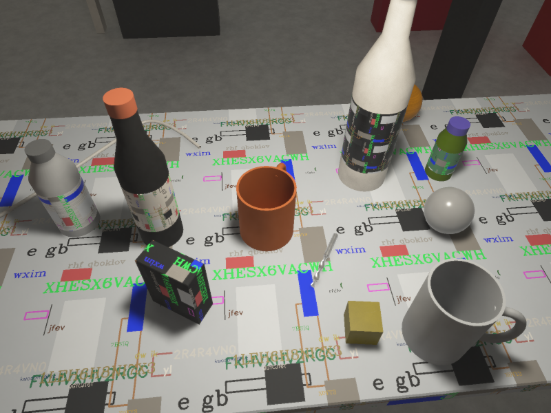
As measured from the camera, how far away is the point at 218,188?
65.5 centimetres

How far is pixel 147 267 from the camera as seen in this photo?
1.487 feet

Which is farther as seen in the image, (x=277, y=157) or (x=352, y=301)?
(x=277, y=157)

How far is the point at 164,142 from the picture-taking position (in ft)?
2.374

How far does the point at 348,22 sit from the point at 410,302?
8.029 ft

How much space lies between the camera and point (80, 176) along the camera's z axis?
550 mm

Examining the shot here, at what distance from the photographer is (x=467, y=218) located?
0.561 metres

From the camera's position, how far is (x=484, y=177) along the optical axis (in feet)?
2.229

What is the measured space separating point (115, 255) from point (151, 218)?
93mm

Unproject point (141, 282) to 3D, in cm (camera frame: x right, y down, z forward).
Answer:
(-17.6, 10.0, 54.7)

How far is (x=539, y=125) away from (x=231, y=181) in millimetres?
576

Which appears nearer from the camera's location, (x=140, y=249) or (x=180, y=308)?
(x=180, y=308)

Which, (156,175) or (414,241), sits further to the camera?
(414,241)

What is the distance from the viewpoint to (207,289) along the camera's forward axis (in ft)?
1.614

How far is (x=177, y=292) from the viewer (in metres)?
0.464

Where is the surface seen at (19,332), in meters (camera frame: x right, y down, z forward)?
(-0.308, 0.152, 0.501)

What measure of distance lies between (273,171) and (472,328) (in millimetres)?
301

